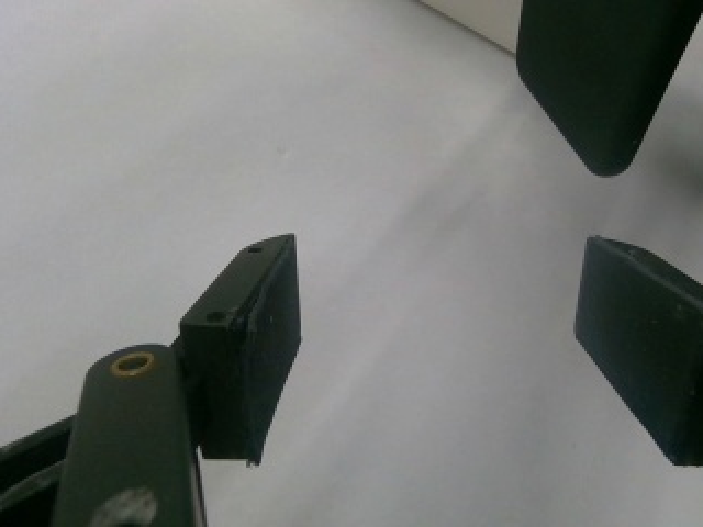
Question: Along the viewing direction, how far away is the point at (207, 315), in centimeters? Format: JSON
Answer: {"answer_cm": 7.4}

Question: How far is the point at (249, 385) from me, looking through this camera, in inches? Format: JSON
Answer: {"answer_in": 3.0}

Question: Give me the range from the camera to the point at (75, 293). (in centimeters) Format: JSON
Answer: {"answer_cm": 18.8}

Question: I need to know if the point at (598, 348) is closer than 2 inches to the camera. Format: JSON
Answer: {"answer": false}

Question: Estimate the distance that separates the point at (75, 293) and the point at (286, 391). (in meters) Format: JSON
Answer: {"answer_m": 0.088}

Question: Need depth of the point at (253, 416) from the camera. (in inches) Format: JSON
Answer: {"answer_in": 3.0}

